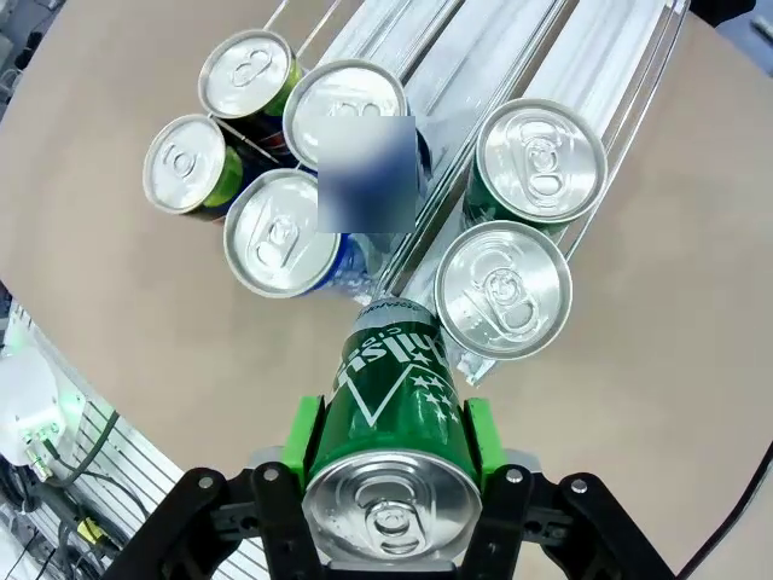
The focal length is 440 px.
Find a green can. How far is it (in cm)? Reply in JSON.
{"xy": [393, 494], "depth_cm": 9.9}
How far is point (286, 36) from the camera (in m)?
0.31
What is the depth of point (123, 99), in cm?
34.2
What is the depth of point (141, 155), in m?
0.34
